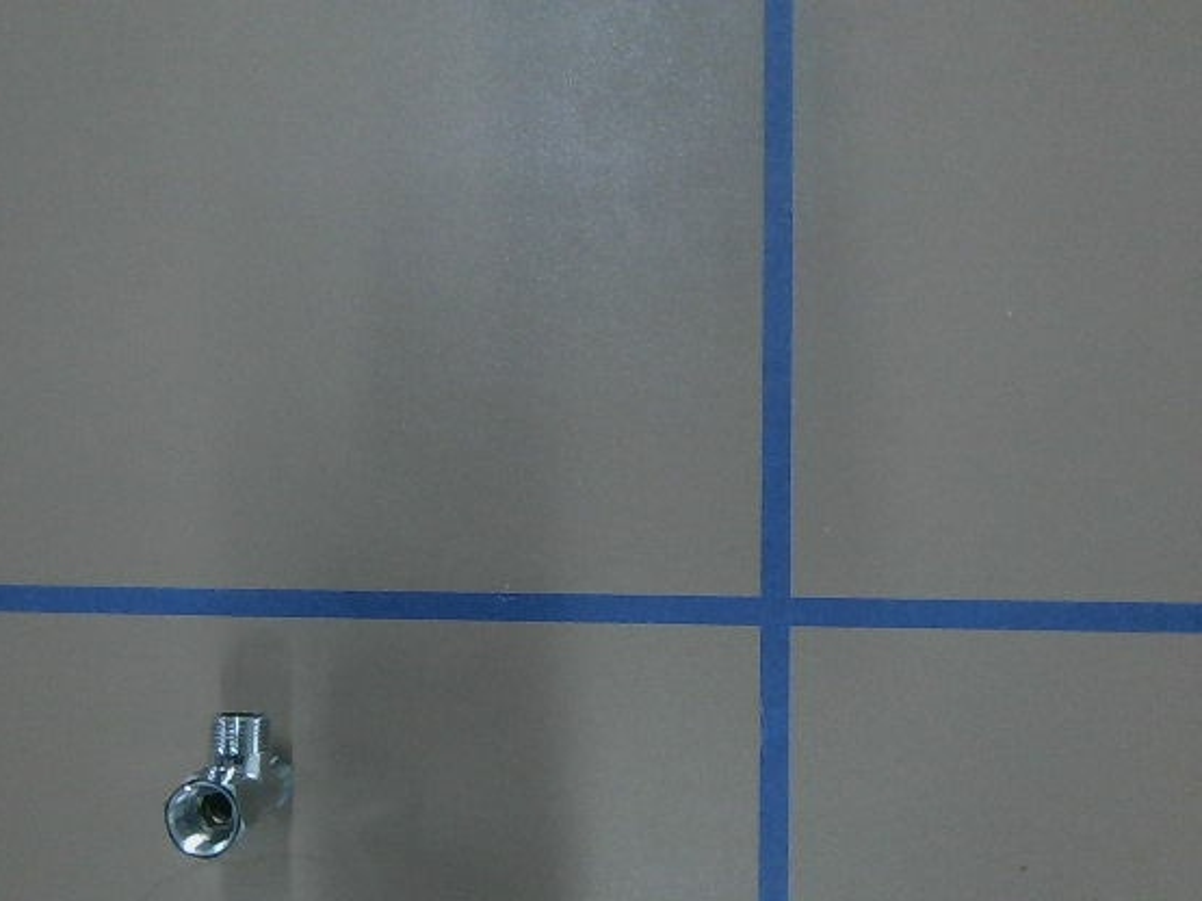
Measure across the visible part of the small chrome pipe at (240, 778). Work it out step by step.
Actual size ≈ 4.7 cm
Edge pixels: (194, 857), (268, 732)
Size in pixels = √((268 - 194)² + (857 - 732)²) = 145 px
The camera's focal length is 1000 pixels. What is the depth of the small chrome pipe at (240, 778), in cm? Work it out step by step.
Distance = focal length · actual size / size in pixels = 1000 · 4.7 / 145 = 32.4 cm
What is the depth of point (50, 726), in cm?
37.1
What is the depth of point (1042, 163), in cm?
35.1
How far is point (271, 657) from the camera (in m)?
0.365
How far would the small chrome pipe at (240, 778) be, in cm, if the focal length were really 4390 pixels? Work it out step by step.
Distance = focal length · actual size / size in pixels = 4390 · 4.7 / 145 = 142.3 cm
